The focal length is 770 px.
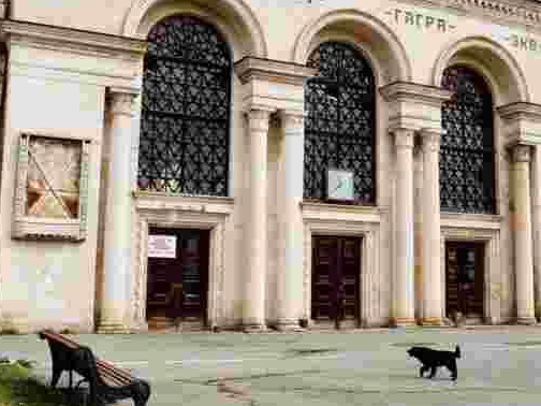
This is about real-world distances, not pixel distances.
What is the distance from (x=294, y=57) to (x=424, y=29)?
4.55 m

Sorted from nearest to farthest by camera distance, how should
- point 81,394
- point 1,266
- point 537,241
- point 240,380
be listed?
point 81,394
point 240,380
point 1,266
point 537,241

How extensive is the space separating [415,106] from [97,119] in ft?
29.0

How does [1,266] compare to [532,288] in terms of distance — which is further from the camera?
[532,288]

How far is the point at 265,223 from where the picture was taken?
63.9 feet

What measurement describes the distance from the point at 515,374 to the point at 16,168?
11.1 meters

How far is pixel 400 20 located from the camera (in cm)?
2159

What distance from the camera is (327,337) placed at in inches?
667

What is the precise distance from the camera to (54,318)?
16887mm

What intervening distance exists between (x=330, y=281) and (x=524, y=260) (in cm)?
654

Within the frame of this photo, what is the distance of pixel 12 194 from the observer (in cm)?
1671

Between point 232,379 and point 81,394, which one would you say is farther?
point 232,379

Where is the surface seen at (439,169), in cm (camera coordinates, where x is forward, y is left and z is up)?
(2257, -504, 101)

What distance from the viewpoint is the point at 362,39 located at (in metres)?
21.7

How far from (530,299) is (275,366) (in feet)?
45.4

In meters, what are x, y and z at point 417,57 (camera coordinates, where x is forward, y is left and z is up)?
(21.70, -4.21, 4.18)

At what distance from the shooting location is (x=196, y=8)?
1972 cm

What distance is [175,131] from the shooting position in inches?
757

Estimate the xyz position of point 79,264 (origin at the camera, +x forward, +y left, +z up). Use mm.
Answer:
(17149, 4141, -1334)

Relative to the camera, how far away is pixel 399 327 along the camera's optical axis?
20.4 meters

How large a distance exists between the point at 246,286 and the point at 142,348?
550 centimetres

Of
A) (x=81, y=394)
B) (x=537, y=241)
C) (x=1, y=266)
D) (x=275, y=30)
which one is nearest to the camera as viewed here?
(x=81, y=394)

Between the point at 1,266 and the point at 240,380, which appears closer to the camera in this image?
the point at 240,380
